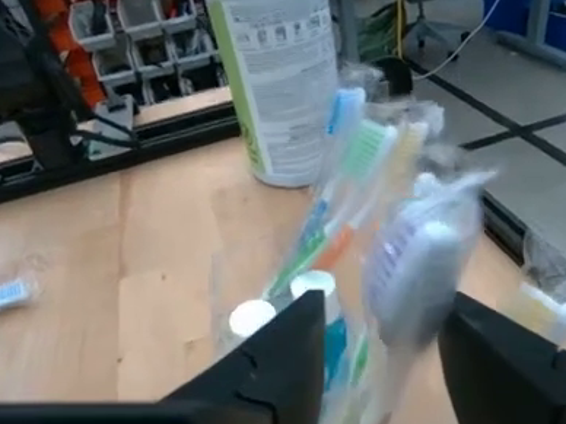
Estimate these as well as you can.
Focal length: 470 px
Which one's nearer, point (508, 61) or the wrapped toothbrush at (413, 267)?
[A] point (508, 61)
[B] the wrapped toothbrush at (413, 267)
B

